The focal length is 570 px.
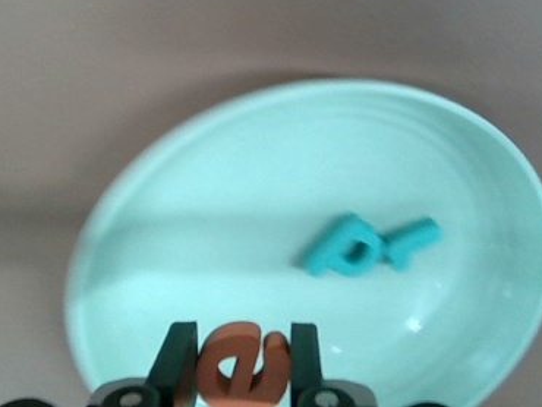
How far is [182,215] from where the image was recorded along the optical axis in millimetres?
226

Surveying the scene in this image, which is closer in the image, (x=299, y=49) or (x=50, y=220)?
(x=299, y=49)

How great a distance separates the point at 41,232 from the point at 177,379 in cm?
12.2

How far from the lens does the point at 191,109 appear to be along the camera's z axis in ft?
0.694

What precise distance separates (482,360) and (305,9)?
0.600 feet

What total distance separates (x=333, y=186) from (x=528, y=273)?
0.095m

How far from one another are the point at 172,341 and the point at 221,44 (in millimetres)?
106

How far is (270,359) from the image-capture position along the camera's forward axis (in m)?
0.151

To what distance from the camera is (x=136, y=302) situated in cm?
24.1

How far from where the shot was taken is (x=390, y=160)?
226 millimetres

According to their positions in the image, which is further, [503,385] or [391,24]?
[503,385]

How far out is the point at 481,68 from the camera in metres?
0.217

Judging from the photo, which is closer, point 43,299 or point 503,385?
point 43,299

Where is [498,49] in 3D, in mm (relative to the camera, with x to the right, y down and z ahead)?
(89, -60, 214)

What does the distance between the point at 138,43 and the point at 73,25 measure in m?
0.022

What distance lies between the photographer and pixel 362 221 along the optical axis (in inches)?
9.28

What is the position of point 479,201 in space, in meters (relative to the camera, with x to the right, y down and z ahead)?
(0.088, -0.001, 0.237)

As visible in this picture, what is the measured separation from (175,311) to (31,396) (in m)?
0.088

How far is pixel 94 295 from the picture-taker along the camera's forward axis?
0.225 m

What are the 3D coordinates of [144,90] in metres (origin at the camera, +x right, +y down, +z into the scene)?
(-0.046, -0.042, 0.206)

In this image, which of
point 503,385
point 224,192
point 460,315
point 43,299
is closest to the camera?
point 224,192

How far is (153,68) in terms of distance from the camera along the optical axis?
0.202 metres

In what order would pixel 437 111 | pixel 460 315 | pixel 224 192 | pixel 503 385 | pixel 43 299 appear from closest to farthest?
pixel 437 111 → pixel 224 192 → pixel 43 299 → pixel 460 315 → pixel 503 385
